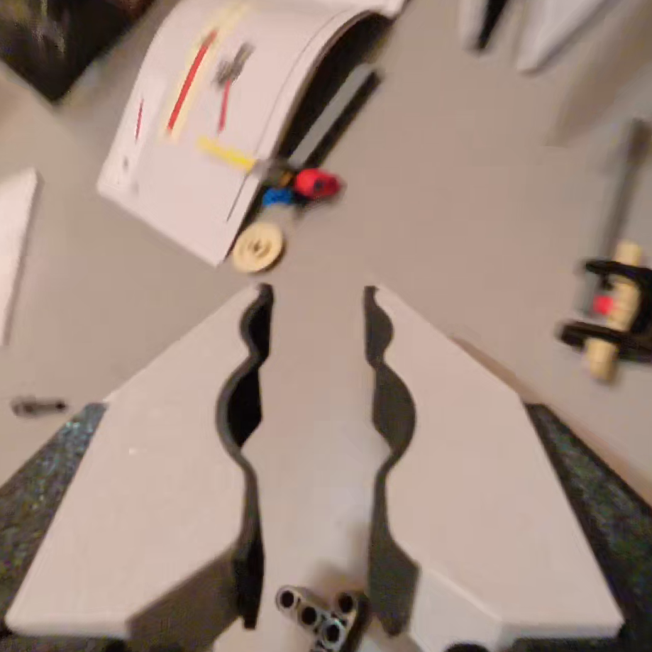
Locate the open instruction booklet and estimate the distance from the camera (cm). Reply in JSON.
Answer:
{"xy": [229, 85], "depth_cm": 24.3}

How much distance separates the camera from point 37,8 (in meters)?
0.300

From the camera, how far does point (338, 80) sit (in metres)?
0.244

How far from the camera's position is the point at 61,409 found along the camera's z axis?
0.232 meters

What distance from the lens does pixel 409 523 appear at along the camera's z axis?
0.242 feet

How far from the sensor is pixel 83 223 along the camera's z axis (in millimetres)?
281

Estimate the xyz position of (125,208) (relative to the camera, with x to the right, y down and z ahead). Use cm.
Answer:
(-9.6, -5.4, 27.2)

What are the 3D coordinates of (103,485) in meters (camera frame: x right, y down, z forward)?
(-0.031, 0.023, 0.079)

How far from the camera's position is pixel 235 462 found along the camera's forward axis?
8.2 centimetres

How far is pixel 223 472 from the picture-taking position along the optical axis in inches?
3.19

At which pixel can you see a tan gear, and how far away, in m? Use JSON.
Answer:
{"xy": [259, 243], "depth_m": 0.223}

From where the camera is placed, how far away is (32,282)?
28.0 centimetres
